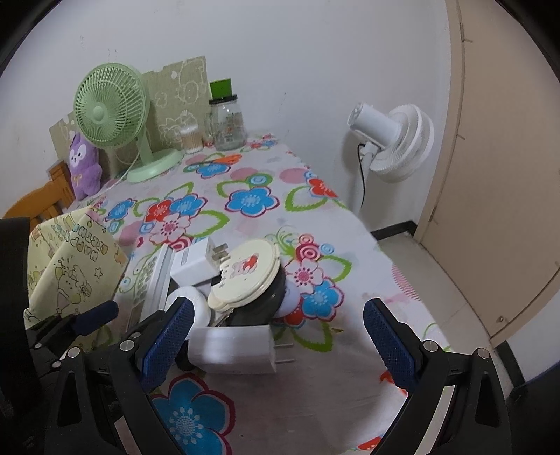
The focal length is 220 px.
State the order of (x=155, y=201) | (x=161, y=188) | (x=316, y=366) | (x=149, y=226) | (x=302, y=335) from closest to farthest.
1. (x=316, y=366)
2. (x=302, y=335)
3. (x=149, y=226)
4. (x=155, y=201)
5. (x=161, y=188)

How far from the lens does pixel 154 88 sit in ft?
1.412

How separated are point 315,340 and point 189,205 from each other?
279 mm

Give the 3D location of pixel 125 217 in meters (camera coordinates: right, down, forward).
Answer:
(-0.286, -0.042, 0.329)

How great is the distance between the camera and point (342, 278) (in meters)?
0.206

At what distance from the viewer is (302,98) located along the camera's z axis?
1.907 feet

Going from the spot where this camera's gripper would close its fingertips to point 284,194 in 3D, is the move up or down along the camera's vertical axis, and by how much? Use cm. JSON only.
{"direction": "up", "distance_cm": 10.6}

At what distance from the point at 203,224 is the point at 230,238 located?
5.7cm

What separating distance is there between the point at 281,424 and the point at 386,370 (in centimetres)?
9.2

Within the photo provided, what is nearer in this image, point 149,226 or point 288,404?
point 288,404

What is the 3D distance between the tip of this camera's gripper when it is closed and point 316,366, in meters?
0.071

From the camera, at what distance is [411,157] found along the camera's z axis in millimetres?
479

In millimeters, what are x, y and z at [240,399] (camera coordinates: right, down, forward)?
(-29, 122, 129)

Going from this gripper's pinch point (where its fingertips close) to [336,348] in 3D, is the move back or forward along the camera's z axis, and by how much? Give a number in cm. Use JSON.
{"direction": "forward", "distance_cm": 2.6}

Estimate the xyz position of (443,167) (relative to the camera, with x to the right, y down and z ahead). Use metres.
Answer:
(0.848, -0.368, 0.815)

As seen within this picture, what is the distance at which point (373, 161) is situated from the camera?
24.44 inches

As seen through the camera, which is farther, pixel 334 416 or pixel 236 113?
pixel 236 113

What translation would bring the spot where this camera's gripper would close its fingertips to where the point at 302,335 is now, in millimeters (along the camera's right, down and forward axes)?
(19, 44, 38)

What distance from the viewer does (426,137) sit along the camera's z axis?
44.4 cm

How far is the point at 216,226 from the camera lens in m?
0.281

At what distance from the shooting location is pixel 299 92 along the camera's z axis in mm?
567

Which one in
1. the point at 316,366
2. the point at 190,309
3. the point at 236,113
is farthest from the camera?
the point at 236,113

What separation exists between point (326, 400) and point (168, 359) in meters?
0.117

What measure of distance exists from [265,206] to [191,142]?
374 mm

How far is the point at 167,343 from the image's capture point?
79mm

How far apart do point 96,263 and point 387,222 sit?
49.32 inches

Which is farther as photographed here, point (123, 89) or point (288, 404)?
point (123, 89)
